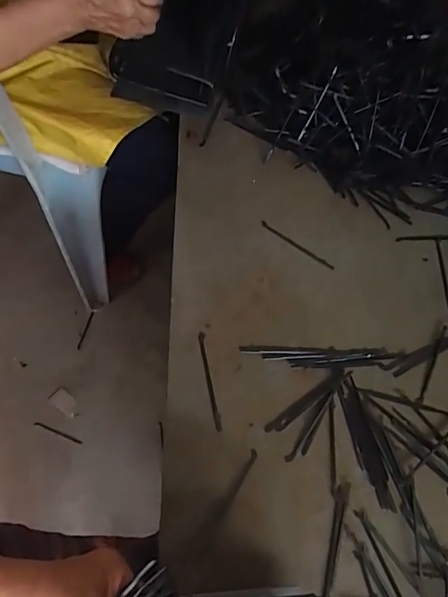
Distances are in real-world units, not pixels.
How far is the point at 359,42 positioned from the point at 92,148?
15.99 inches

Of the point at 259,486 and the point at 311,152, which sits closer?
the point at 259,486

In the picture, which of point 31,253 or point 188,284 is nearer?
point 188,284

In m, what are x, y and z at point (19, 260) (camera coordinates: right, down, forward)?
(-0.498, -0.093, 1.128)

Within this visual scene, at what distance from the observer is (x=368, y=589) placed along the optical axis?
415 millimetres

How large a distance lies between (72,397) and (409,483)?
71.6 centimetres

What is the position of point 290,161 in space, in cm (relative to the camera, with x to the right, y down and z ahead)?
(9.8, -20.3, 68.3)

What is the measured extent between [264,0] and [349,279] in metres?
0.613

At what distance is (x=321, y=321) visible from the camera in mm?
556

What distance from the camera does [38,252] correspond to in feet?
3.691

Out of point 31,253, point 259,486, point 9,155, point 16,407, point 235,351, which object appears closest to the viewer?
point 259,486

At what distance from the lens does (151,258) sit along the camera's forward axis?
104.3cm

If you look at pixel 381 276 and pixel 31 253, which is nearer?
pixel 381 276

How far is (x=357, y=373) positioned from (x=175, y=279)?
9.29 inches

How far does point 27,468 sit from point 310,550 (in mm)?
653

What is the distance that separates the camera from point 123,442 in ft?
2.993

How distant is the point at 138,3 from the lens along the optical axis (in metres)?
0.563

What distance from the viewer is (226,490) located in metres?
0.448

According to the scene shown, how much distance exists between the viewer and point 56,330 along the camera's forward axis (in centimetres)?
103.5

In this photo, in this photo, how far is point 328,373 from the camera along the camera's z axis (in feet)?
1.709

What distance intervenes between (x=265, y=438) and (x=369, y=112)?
0.495 metres

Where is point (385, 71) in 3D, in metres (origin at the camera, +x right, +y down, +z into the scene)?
(0.234, -0.330, 0.671)

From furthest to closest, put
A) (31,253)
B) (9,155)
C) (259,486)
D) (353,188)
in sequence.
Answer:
(31,253), (9,155), (353,188), (259,486)
